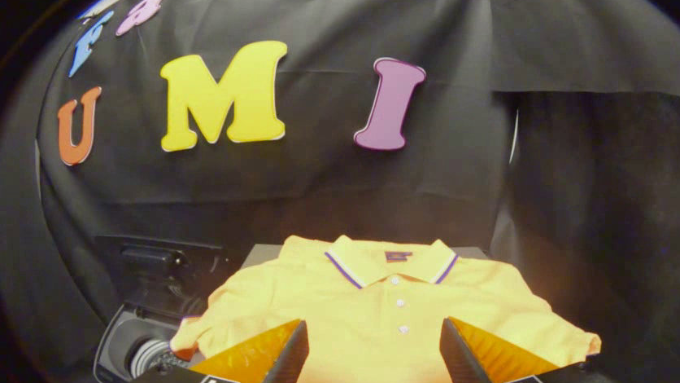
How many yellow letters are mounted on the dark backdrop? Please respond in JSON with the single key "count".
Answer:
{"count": 1}
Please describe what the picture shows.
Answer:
A yellow polo shirt is laid out in front of two gripper fingers, with colourful letters displayed on a black fabric backdrop behind it.
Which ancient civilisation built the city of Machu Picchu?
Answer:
The Inca civilisation
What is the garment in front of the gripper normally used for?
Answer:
Wearing on the upper body
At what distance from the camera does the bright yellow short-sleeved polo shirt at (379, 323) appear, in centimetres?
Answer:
21.2 centimeters.
